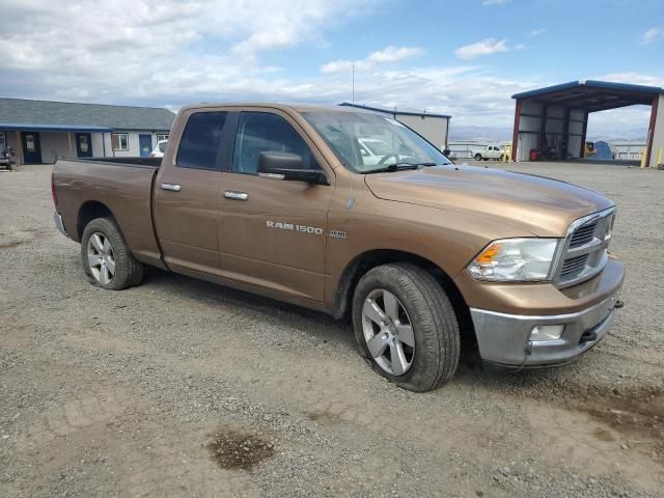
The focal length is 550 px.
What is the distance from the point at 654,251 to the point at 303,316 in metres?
5.31

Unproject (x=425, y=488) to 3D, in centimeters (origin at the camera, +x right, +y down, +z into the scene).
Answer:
(45, 115, 263)

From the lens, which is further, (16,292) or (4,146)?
(4,146)

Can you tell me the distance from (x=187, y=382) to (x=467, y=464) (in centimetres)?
191

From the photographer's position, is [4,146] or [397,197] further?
[4,146]

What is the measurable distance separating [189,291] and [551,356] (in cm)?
388

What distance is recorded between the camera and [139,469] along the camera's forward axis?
2750 millimetres

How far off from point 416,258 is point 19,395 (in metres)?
2.69

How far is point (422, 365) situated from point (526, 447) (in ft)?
2.45

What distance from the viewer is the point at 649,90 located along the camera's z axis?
35656mm

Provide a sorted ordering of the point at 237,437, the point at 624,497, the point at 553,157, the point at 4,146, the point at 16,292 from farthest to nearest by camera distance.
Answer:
the point at 553,157 > the point at 4,146 > the point at 16,292 > the point at 237,437 > the point at 624,497

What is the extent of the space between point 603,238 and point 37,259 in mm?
6797

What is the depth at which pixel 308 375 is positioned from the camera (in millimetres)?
3820

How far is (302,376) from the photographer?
3803mm

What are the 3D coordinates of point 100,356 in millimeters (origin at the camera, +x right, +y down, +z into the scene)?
(-1755, 813, 4125)

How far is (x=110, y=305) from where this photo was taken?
5340 mm

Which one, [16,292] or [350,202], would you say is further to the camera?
[16,292]

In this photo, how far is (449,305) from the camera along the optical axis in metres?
3.35

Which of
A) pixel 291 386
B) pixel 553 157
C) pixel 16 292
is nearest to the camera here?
pixel 291 386

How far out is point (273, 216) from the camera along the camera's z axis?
4.10 m

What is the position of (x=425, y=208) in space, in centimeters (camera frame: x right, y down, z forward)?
(58, -25, 338)

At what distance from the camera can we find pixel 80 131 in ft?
125

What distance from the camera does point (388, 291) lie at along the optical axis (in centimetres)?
353
